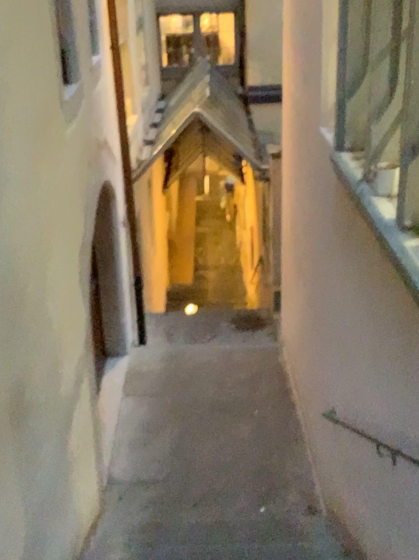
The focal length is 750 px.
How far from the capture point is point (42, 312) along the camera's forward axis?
11.9 feet

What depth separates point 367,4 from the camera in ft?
12.7

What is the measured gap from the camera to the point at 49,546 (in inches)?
141

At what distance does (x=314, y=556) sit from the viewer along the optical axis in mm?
4335

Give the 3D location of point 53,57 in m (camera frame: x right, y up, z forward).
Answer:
(-0.86, 1.21, 4.11)

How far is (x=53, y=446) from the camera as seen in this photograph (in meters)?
3.77

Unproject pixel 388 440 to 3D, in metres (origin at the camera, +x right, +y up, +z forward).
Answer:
(0.82, -0.73, 3.45)

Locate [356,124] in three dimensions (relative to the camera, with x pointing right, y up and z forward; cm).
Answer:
(80, 84, 409)

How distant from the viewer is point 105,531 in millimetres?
4976

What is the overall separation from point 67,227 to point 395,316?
2064 mm

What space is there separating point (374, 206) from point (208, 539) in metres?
2.42

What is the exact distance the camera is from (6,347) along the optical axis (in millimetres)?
2926

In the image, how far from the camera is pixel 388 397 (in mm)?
3398

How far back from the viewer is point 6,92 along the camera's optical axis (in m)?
3.06
